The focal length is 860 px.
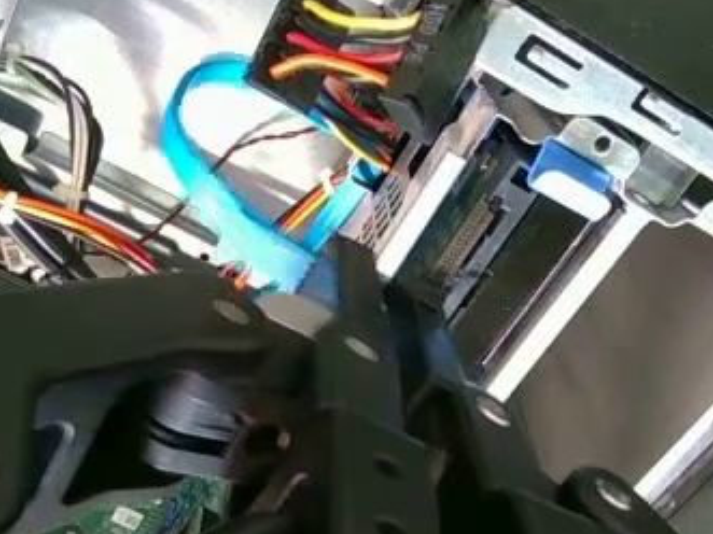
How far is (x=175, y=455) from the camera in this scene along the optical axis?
0.348 ft

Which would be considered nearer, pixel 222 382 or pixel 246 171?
pixel 222 382

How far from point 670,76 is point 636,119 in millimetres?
11

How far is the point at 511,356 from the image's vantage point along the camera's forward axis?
0.20 metres

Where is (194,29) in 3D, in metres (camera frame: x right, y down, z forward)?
(-0.060, -0.087, 0.320)

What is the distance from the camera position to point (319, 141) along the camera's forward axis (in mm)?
336

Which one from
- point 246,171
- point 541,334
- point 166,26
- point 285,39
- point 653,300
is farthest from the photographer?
point 246,171

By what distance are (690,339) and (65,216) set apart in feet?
0.59

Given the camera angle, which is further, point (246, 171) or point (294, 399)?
point (246, 171)

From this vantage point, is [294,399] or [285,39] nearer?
[294,399]

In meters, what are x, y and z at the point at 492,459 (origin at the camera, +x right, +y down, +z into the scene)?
(0.018, 0.026, 0.112)

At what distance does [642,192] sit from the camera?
185mm

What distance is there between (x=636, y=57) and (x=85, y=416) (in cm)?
11.3

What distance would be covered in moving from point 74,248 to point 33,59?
0.07 meters

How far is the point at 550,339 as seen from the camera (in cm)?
19.9

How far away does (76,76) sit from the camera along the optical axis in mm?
326

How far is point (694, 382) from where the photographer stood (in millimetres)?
218

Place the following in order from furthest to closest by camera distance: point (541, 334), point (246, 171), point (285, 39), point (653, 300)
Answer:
point (246, 171)
point (653, 300)
point (541, 334)
point (285, 39)

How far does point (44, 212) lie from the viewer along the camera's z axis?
0.24 meters

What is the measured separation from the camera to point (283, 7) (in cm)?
18.0

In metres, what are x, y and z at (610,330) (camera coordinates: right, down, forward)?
(0.086, 0.022, 0.294)

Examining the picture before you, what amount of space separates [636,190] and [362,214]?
88 millimetres

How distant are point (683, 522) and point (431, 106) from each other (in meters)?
0.12
